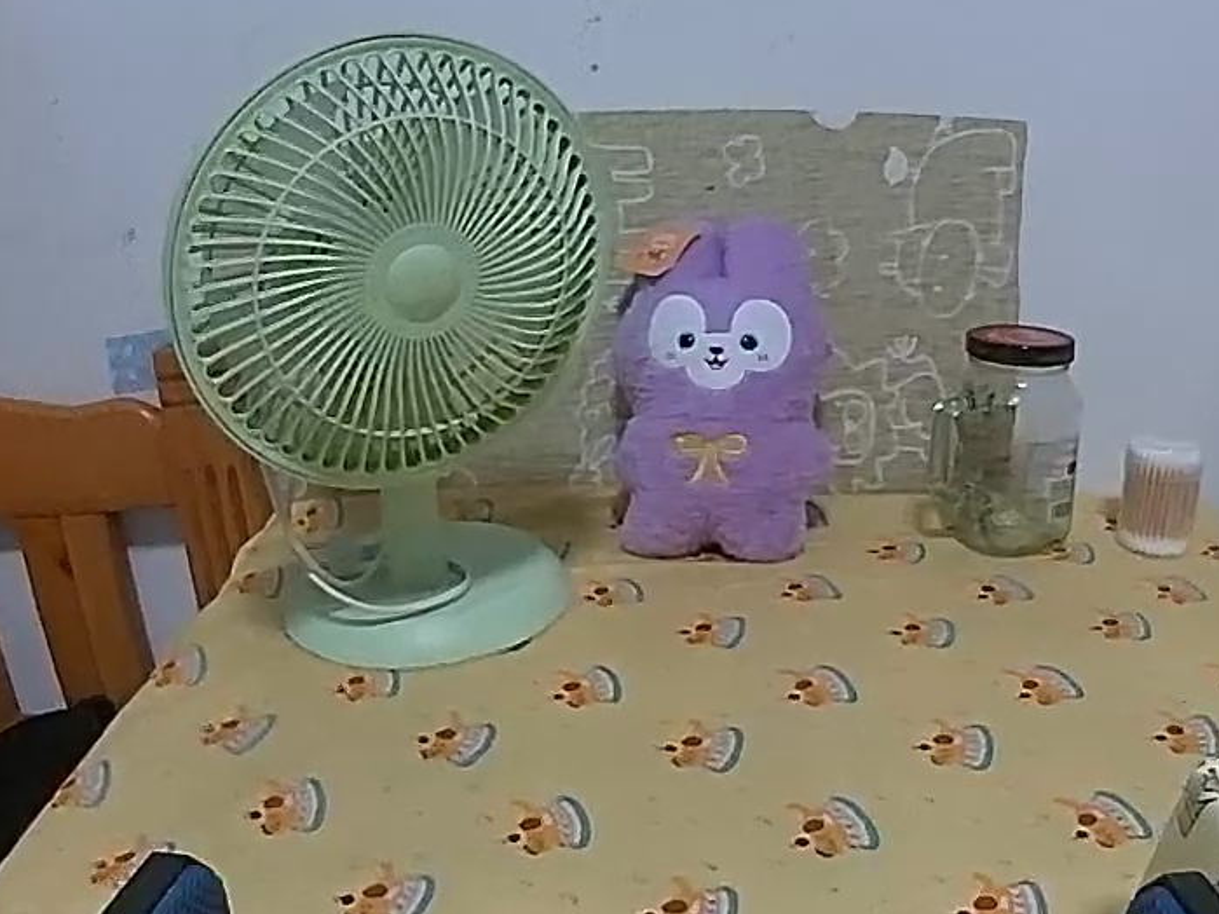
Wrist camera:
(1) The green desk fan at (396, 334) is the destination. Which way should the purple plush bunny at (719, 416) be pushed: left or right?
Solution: left
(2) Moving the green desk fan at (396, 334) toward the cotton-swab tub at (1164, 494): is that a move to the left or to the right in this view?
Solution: right
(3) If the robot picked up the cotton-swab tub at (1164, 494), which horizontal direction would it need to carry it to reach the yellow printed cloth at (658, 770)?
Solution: left
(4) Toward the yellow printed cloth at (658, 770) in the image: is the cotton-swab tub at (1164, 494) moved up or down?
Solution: down
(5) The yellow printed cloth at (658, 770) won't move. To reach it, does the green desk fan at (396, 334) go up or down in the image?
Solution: down
